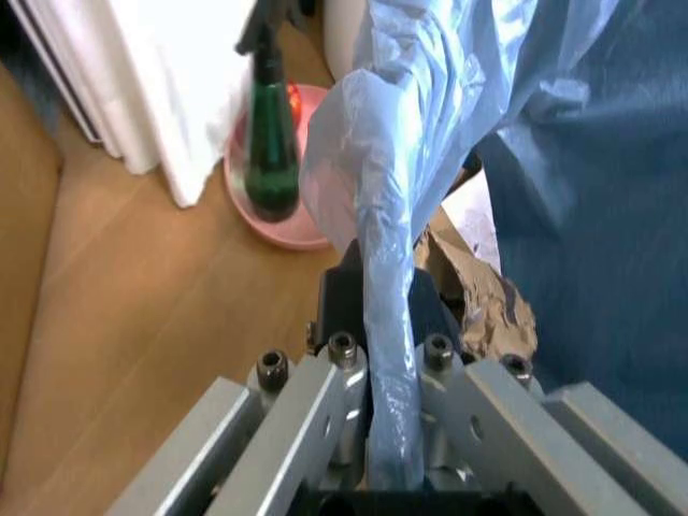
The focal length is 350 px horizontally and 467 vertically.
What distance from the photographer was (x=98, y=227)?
0.442m

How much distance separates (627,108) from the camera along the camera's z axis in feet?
0.545

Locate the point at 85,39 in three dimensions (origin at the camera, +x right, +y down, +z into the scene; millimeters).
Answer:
(-260, -167, 350)

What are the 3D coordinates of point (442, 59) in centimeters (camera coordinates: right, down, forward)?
(3.4, -5.2, 12.0)

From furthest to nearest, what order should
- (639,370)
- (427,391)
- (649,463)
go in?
(639,370)
(427,391)
(649,463)

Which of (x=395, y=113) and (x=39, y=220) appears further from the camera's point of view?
(x=39, y=220)

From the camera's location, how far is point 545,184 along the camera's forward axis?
201 millimetres

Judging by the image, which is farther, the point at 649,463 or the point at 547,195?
the point at 547,195

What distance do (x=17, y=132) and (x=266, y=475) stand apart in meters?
0.490

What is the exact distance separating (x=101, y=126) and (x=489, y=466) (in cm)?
51.4

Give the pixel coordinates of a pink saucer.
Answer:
(305, 219)

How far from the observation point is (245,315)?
43.0 centimetres

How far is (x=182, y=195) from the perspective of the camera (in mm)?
443

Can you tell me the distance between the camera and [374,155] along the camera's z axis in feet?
0.343

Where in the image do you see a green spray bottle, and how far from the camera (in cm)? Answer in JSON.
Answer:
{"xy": [270, 151], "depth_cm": 40.0}

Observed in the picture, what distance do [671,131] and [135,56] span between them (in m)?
0.398

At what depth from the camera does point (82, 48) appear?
35.7 centimetres

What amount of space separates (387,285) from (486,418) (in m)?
0.035

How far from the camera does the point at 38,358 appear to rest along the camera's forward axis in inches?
15.08
